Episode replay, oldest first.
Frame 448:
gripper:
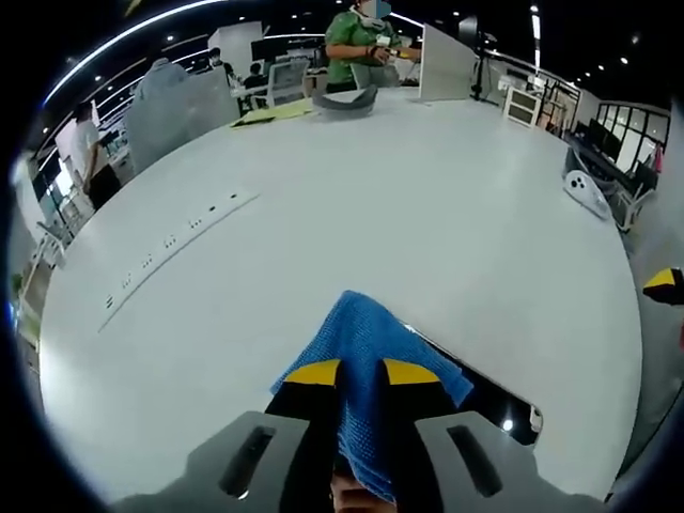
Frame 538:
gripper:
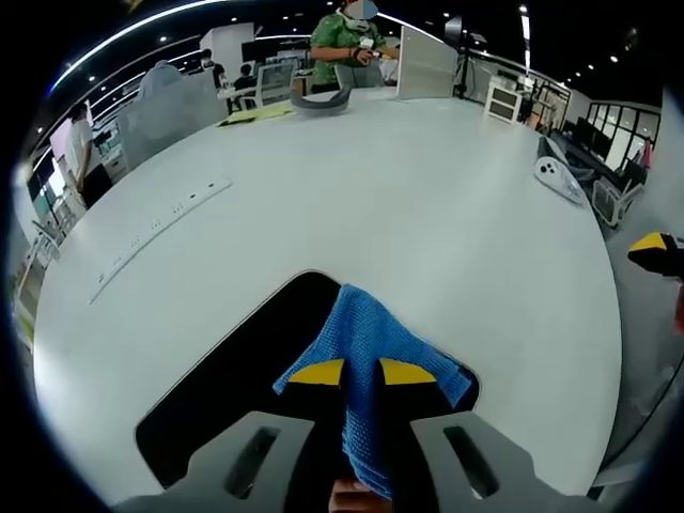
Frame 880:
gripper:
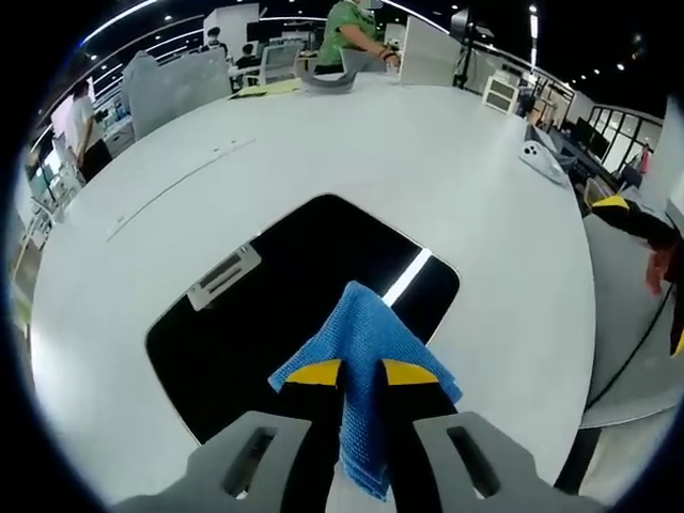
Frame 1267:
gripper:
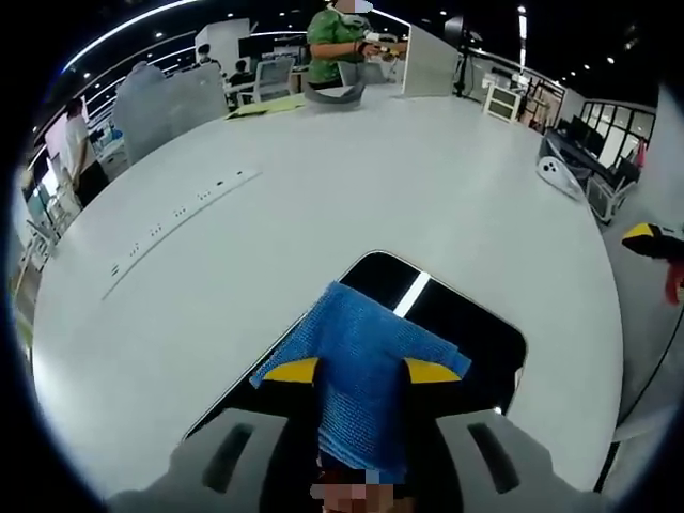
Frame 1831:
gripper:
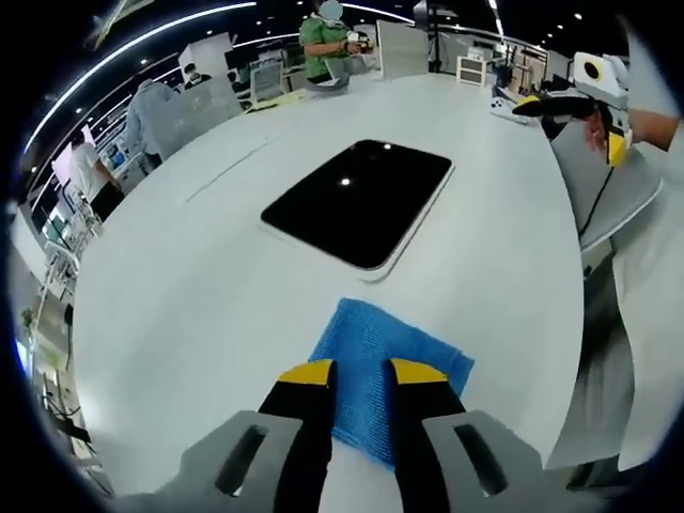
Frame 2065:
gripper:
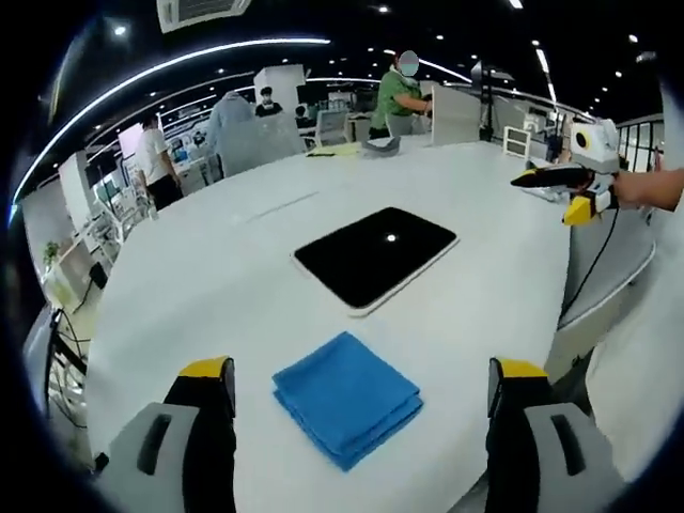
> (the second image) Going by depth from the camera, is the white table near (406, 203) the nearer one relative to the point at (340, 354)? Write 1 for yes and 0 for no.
0
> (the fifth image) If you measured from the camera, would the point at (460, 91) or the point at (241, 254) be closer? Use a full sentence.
In the comparison between the point at (460, 91) and the point at (241, 254), the closer to the camera is the point at (241, 254).
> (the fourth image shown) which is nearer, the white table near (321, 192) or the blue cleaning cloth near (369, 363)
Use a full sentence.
Between the white table near (321, 192) and the blue cleaning cloth near (369, 363), the one that comes first in depth is the blue cleaning cloth.
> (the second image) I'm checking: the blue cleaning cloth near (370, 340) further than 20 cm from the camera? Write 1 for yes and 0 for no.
0
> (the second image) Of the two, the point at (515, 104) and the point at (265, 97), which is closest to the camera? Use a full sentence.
Of the two, the point at (515, 104) and the point at (265, 97), the one nearest the camera is the point at (515, 104).
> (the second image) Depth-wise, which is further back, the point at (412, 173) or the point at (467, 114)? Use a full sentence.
Of the point at (412, 173) and the point at (467, 114), the more distant from the viewpoint is the point at (467, 114).
